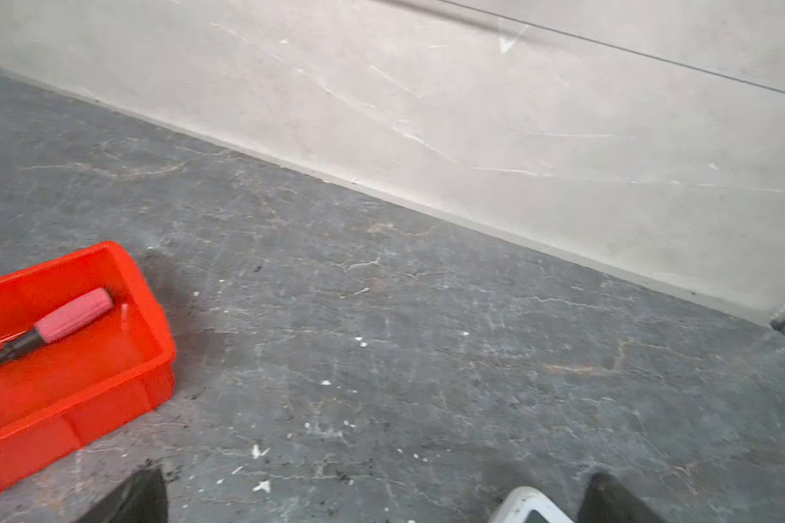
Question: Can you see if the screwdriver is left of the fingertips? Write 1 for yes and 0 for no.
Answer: 1

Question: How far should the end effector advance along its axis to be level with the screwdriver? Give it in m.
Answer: 0.239 m or so.

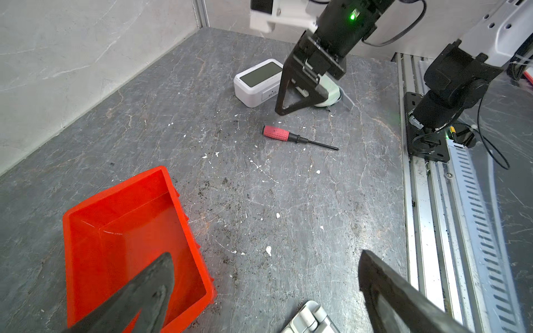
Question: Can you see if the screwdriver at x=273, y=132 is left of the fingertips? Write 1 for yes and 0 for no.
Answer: 0

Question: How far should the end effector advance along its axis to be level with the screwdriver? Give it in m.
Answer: 0.307 m or so.

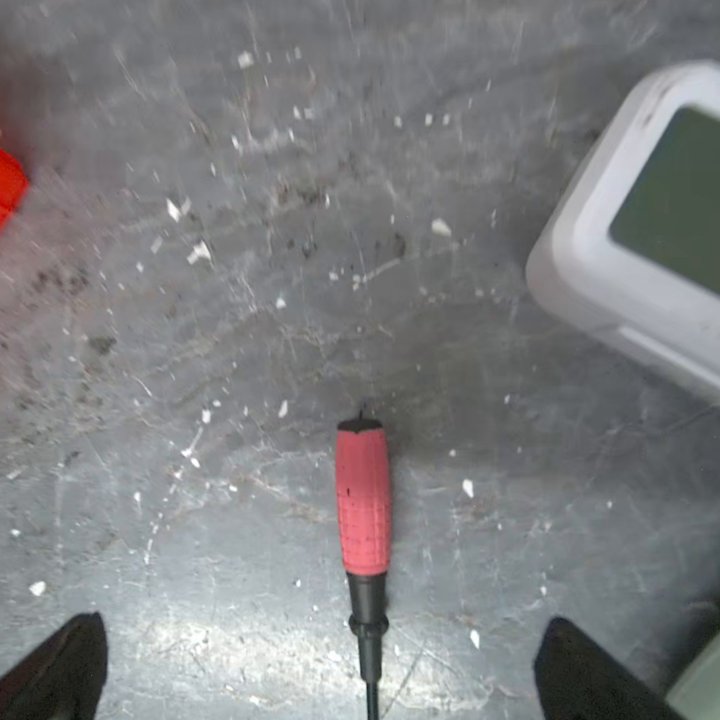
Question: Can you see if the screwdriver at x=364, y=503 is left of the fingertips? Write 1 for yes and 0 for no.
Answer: 0

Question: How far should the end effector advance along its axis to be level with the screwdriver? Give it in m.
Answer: 0.072 m or so.

